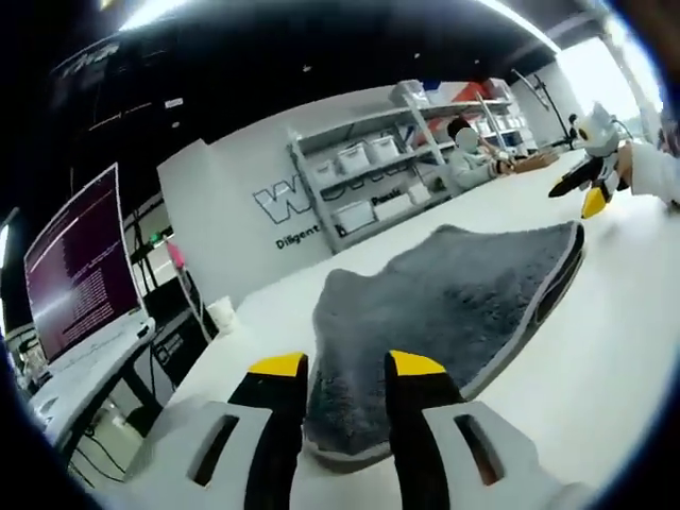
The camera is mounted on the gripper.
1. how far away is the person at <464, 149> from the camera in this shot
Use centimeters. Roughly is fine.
156 centimetres.
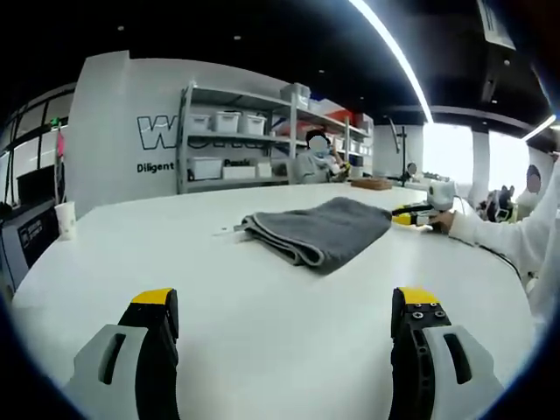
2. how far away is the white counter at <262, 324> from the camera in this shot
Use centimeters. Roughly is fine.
14 centimetres.
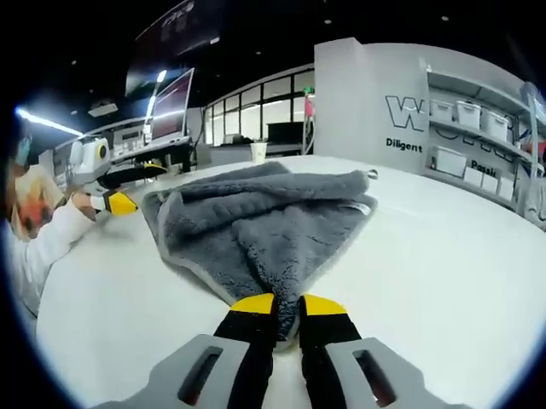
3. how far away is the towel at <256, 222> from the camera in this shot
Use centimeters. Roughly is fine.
21 centimetres.
